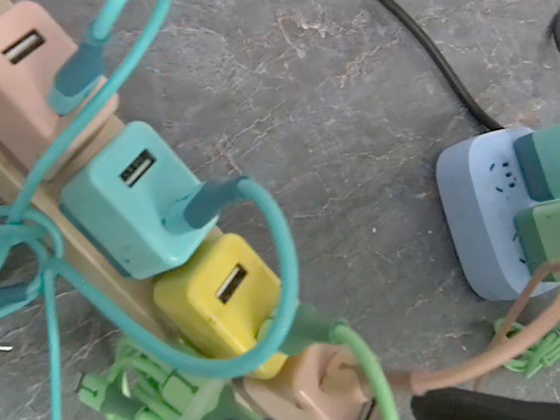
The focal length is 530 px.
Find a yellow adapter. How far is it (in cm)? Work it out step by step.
Location: (216, 296)
Opposite edges: (182, 333), (262, 260)
Apparent span = √((262 − 182)² + (333 − 260)²) = 108 px
True span ≈ 3.3 cm
Distance from the camera = focal length × true span ÷ apparent span = 530 × 3.3 ÷ 108 = 16.2 cm
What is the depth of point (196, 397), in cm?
16.2
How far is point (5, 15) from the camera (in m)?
0.149
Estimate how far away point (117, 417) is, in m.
0.177
